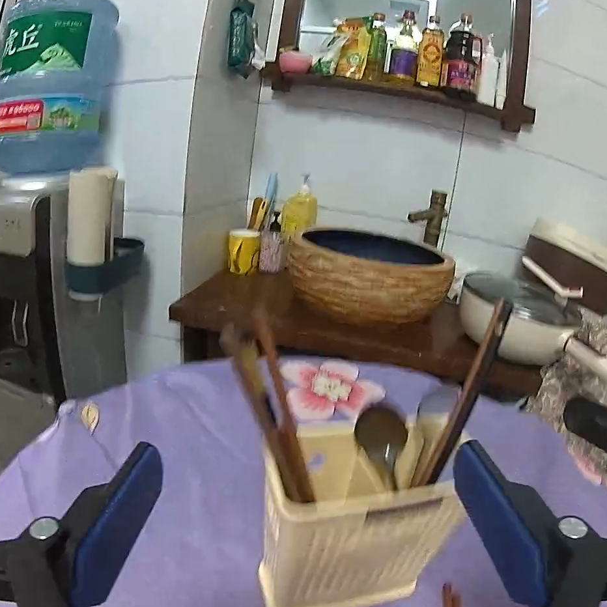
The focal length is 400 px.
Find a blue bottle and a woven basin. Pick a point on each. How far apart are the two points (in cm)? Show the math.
Blue bottle: pixel (55, 66), depth ≈ 49.5 cm
Woven basin: pixel (359, 277), depth ≈ 73.5 cm
Offset in the image plane ≈ 67.1 cm
Depth offset = 73.5 - 49.5 = 24.0 cm
Total distance = √(offset in the image plane² + depth offset²) = √(67.1² + 24.0²) = 71.3 cm
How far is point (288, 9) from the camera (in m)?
0.868
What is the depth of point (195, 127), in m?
0.727
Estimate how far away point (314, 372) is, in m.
0.610
